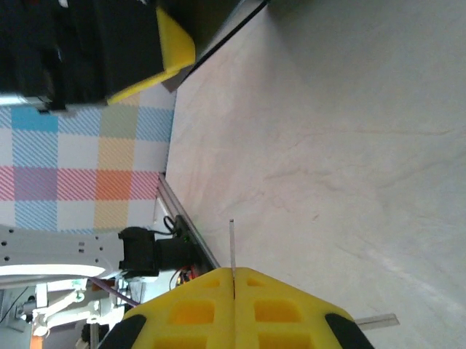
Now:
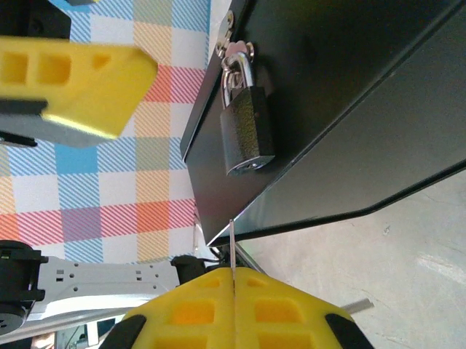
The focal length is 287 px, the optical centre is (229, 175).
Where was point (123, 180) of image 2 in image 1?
[85, 144]
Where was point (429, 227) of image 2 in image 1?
[350, 219]
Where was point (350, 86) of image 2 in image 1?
moved
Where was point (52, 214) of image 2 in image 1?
[4, 170]
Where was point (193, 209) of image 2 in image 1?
[156, 183]
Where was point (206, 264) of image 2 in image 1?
[156, 237]
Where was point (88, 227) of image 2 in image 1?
[43, 188]
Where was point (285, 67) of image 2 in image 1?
moved
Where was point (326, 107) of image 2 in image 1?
moved
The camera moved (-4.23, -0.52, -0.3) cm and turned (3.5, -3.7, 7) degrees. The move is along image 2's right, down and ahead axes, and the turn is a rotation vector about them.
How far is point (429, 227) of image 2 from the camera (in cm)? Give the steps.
Match in image 1: (350, 219)
Lens distortion: small
With the camera's turn undone = (350, 219) rotated by (-3.5, 3.7, -7) degrees = (380, 222)
Parallax in x = 380 - 429 = -49 px
Pixels from centre = 380 - 229 = 151 px
Depth = (focal length * move right - pixels from centre * move ahead) / parallax = (287 * (-4.23) - 151 * (-0.3)) / (-49) = (-1214.01 - (-45.3)) / (-49) = -1168.71 / (-49) = 23.9 cm
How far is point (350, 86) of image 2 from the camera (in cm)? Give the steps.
Match in image 1: it moved, so can't triangulate
Estimated depth ≈ 8.2 cm
